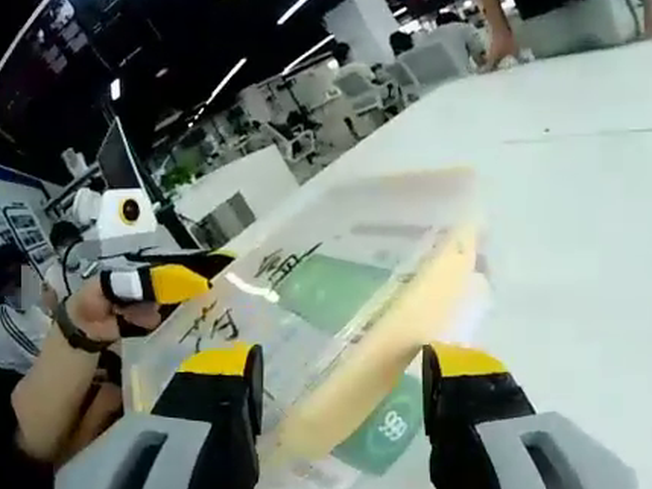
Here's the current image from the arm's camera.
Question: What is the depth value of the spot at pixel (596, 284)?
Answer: I'd say 15.5 cm.

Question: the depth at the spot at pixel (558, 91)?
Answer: About 42.0 cm from the camera.

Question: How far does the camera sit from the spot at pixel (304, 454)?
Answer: Depth: 10.4 cm.

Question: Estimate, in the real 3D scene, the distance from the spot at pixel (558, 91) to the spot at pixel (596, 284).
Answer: Approximately 46.7 cm.

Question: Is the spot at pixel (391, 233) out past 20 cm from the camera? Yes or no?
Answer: no

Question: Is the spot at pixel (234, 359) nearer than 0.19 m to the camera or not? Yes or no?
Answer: yes

